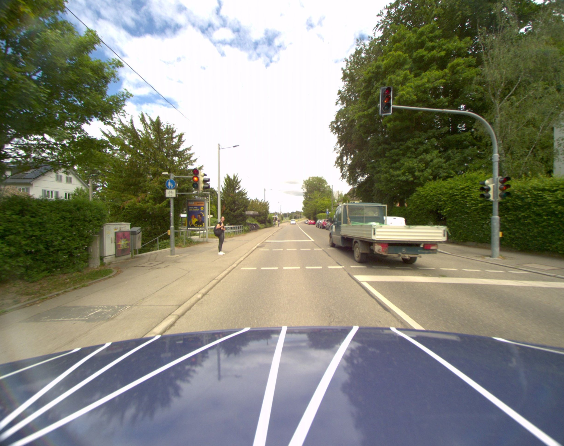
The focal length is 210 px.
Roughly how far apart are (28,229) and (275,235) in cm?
1737

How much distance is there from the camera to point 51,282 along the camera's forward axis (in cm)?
537

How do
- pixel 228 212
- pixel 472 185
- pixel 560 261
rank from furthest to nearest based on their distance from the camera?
1. pixel 228 212
2. pixel 472 185
3. pixel 560 261

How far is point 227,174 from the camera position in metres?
25.2

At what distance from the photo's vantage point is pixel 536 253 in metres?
8.10

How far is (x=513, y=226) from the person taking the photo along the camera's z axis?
8.83m

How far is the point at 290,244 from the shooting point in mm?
13958

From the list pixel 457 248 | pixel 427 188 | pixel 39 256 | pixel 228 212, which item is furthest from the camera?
pixel 228 212

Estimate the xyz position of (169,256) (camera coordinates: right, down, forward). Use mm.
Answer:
(-5005, 1484, 9490)

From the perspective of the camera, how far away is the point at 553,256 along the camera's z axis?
7.66 m

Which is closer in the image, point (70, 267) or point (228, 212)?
point (70, 267)

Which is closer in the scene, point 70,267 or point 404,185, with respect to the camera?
point 70,267

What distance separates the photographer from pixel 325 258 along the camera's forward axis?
881 centimetres

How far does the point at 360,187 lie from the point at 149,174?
88.0ft

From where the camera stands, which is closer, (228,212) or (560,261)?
(560,261)

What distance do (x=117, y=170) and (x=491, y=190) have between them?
667 inches

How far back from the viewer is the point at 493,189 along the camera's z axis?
26.6 ft

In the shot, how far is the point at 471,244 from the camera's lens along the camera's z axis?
15.4 feet

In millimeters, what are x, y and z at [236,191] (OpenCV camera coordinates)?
(-4873, -3366, 22631)

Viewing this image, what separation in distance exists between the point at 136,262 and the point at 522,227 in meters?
15.6

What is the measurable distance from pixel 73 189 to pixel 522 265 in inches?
2128

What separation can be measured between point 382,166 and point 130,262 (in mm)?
17953

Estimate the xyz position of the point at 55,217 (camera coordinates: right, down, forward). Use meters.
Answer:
(-5.82, -0.14, 5.51)
